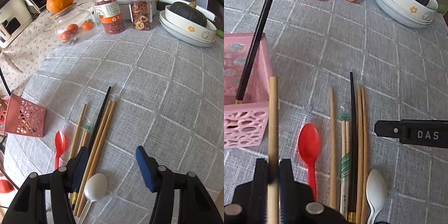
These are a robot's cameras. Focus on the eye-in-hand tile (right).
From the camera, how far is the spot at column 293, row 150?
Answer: 24.8cm
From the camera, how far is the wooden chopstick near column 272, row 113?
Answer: 12.3cm
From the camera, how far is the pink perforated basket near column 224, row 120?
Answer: 15.7cm
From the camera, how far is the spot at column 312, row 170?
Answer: 23.8cm
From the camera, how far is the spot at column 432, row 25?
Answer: 54.7cm
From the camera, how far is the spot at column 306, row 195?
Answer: 8.8cm
